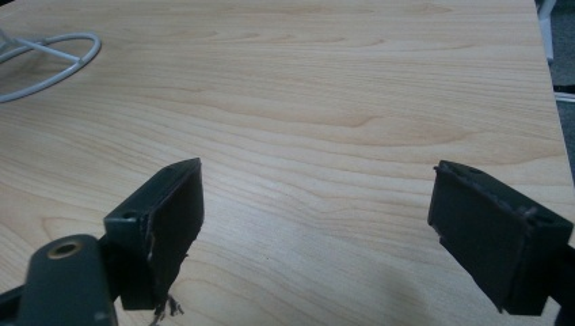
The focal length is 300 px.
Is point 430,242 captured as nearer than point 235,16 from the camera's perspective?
Yes

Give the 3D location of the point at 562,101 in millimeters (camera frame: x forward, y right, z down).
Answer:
(981, 921, -206)

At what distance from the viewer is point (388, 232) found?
12.6 centimetres

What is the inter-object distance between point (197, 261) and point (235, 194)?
0.038 m

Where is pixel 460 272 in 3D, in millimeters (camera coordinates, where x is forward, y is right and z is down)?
(111, 66, 42)

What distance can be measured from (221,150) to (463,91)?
6.03 inches

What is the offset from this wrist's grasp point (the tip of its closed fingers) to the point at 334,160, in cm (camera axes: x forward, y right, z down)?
(4.7, 1.7, -0.8)

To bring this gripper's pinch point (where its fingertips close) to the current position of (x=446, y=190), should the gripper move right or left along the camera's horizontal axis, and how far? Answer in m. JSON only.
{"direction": "right", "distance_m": 0.038}

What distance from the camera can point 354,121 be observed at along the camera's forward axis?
0.178 metres

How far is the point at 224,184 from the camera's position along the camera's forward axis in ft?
0.524

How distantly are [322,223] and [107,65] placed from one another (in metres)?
0.275

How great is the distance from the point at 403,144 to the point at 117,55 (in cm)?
29.8

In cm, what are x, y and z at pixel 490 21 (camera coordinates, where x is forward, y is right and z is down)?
(23.5, 16.3, -11.4)

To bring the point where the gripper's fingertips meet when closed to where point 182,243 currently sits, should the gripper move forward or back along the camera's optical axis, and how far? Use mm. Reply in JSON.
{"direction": "back", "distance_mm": 29}

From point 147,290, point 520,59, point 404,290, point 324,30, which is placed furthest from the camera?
point 324,30

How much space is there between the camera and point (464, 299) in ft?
0.344

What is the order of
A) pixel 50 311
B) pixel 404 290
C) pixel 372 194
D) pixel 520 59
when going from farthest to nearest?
pixel 520 59 > pixel 372 194 > pixel 404 290 > pixel 50 311

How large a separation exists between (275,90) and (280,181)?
8.6 cm

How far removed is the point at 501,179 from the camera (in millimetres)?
136

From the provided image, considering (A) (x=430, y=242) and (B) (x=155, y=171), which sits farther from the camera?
(B) (x=155, y=171)

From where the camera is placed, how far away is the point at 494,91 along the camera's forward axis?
0.177 m

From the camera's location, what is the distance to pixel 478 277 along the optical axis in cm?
7.5

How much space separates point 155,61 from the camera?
0.913 feet

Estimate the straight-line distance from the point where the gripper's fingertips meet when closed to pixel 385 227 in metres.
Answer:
0.044

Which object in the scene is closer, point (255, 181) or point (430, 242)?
point (430, 242)

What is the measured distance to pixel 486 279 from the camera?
72 millimetres

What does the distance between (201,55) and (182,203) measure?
22.5 cm
